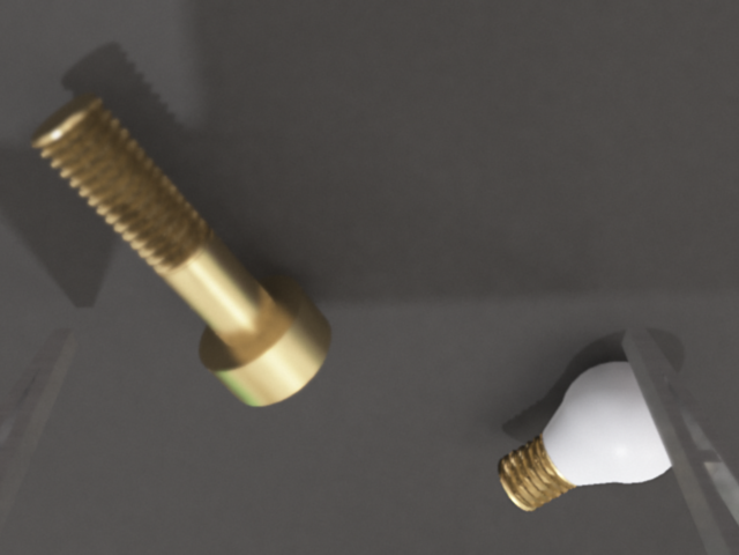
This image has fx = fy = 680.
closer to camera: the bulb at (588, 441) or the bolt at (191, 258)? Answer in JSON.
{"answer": "bolt"}
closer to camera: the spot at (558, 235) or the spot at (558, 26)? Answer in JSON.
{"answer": "spot at (558, 26)"}
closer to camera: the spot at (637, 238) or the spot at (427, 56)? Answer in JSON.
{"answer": "spot at (427, 56)"}
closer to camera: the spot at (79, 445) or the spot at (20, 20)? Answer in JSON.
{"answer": "spot at (20, 20)"}
